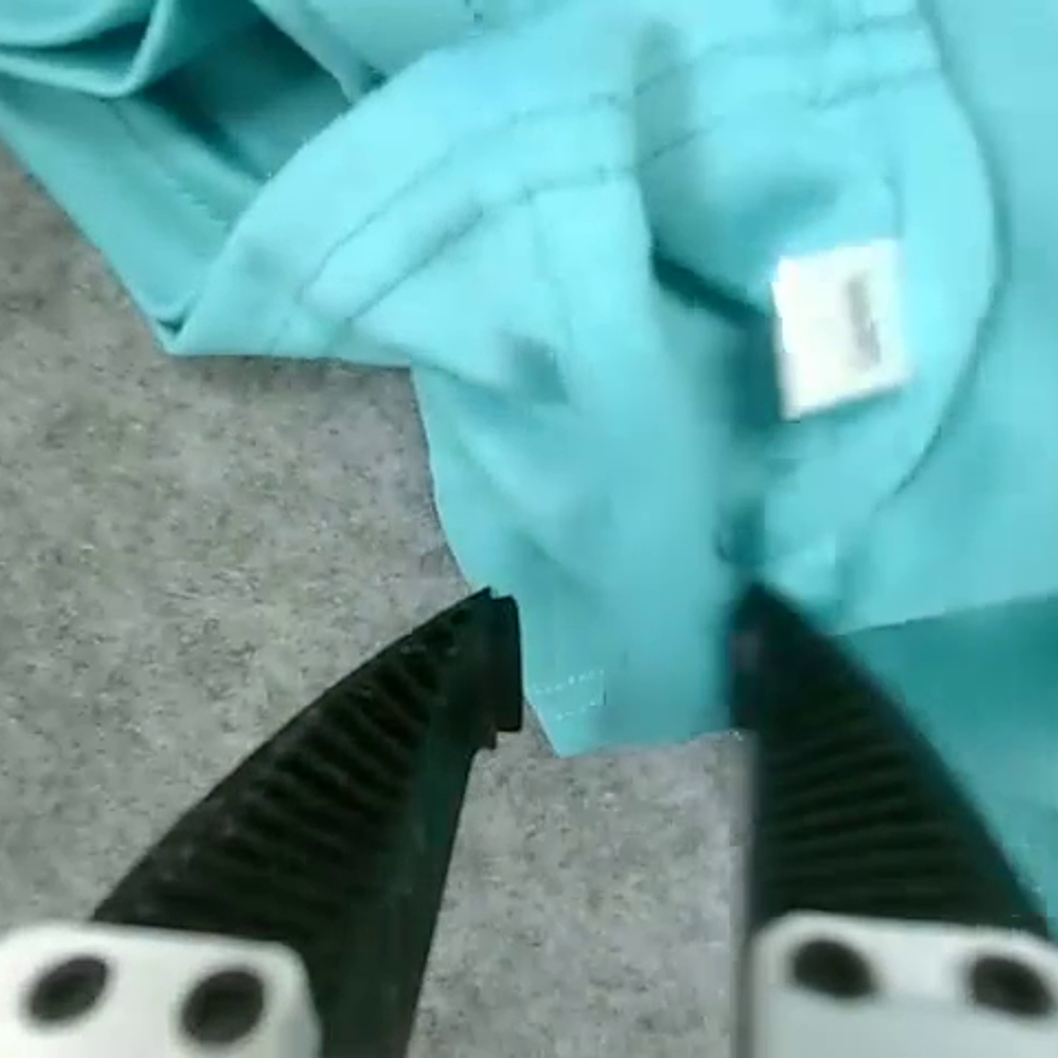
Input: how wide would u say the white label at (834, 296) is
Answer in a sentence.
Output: I'd say 0.017 m.
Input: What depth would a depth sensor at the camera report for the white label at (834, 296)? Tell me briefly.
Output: 0.132 m, roughly.
